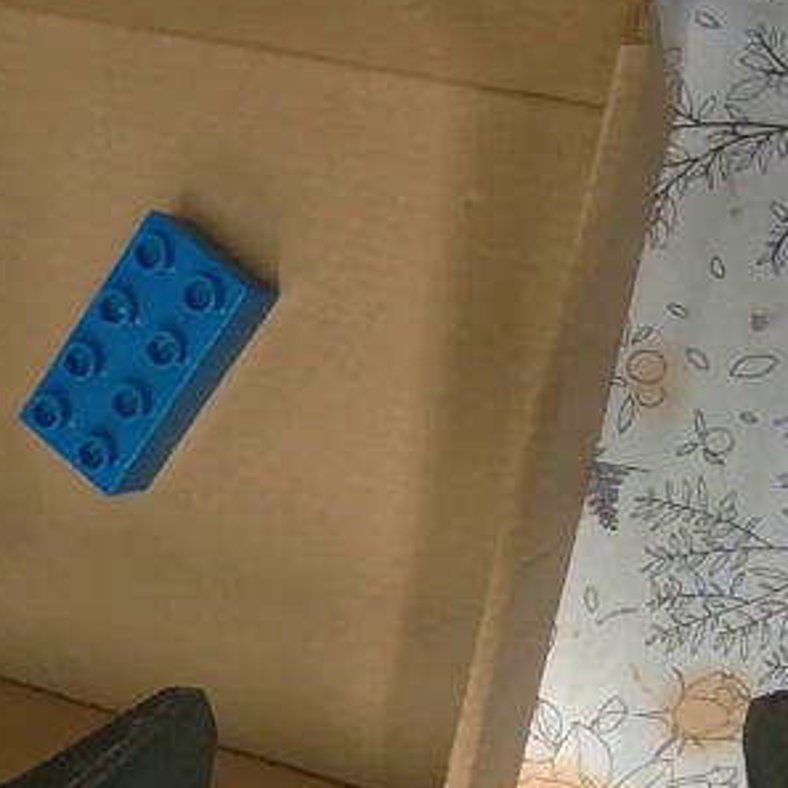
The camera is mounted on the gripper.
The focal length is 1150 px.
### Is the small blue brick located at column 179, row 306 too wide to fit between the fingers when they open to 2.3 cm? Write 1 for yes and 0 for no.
1

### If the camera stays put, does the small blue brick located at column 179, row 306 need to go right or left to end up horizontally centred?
right

